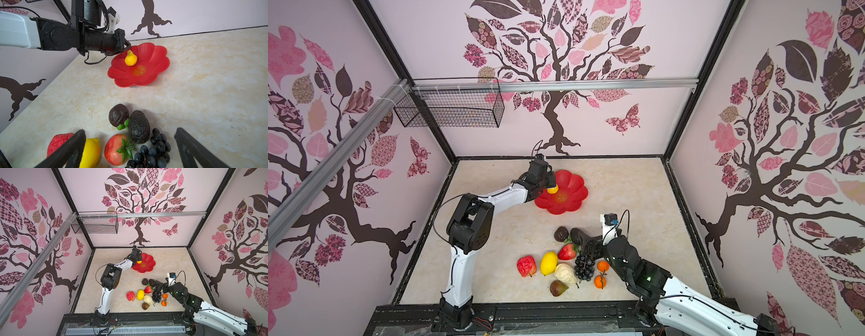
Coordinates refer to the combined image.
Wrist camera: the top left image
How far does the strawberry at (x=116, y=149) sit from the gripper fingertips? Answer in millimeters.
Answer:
153
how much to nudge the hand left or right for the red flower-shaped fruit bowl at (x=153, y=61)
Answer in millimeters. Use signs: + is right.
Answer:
100
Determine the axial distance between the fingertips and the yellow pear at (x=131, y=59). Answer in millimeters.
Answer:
351
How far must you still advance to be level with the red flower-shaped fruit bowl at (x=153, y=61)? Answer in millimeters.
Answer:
352
